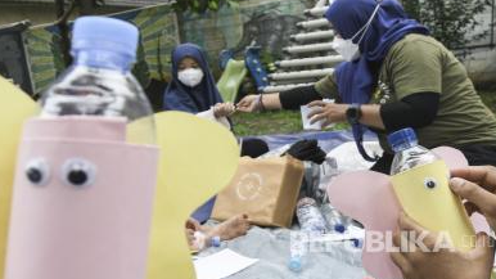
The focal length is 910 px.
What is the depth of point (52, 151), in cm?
40.1
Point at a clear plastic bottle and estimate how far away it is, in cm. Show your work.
Pixel: (100, 75)
Opposite edges: (94, 115), (108, 18)
Apparent size = √((108 − 94)² + (115 − 18)²) = 98 px
Physical size ≈ 4.5 cm
Distance = focal length × physical size ÷ apparent size = 910 × 4.5 ÷ 98 = 41.8 cm
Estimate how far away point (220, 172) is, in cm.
48.0
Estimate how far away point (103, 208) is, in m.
0.404
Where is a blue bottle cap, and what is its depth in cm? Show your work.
Pixel: (104, 36)
Opposite edges: (72, 32), (136, 40)
Apparent size = √((136 − 72)² + (40 − 32)²) = 64 px
Physical size ≈ 3.0 cm
Distance = focal length × physical size ÷ apparent size = 910 × 3.0 ÷ 64 = 42.7 cm
